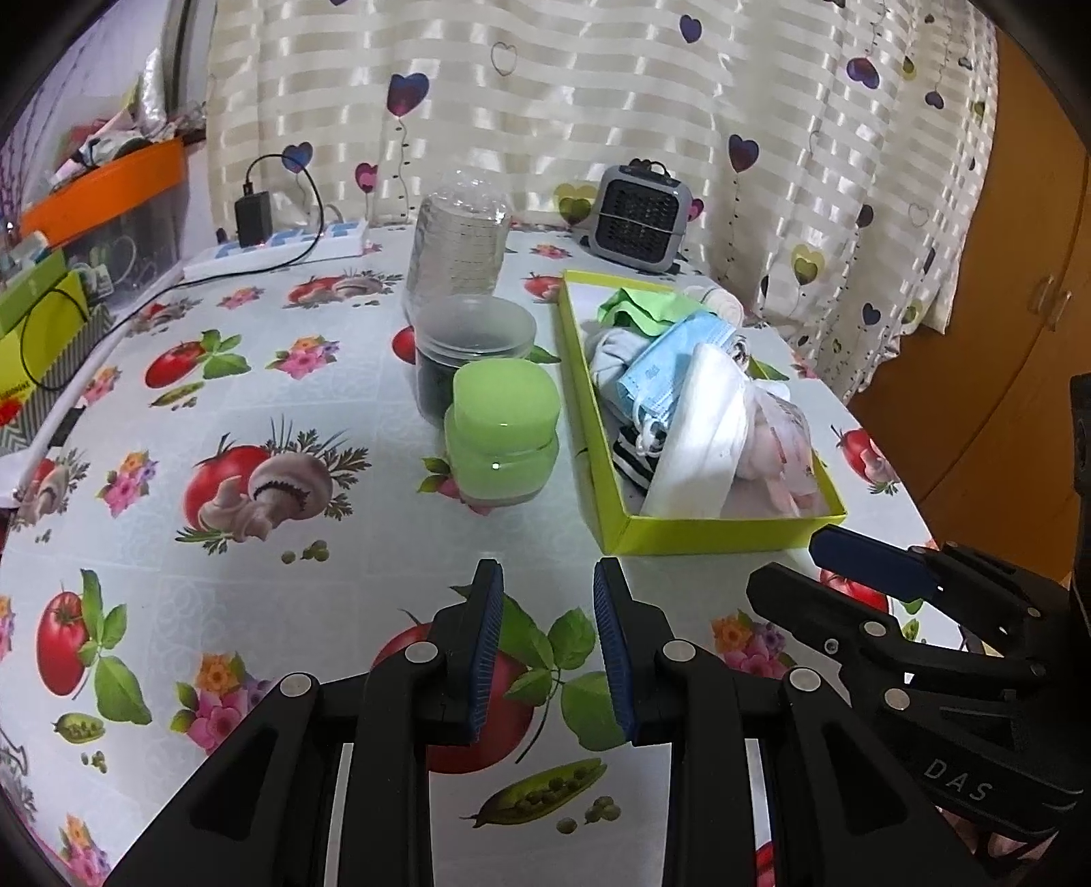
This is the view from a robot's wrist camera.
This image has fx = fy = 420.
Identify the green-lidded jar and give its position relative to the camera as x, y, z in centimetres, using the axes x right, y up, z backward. (-1.6, 1.4, -17.6)
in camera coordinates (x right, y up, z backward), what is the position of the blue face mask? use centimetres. (7.0, 5.0, -22.0)
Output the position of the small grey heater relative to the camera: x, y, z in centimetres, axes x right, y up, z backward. (12.2, 31.4, -44.9)
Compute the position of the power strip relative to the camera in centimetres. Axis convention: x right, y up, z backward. (-30.9, 26.1, -38.6)
